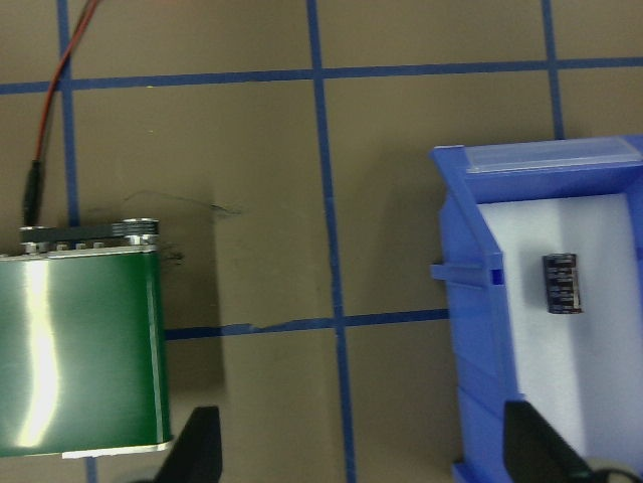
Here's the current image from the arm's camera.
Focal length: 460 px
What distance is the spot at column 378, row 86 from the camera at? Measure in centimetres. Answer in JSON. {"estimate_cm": 44.9}
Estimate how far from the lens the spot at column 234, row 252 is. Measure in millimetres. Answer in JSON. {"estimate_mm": 434}
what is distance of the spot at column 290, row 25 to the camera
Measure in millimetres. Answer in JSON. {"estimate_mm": 446}
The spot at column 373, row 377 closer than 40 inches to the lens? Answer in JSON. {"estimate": true}
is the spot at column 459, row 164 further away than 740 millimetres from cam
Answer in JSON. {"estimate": false}
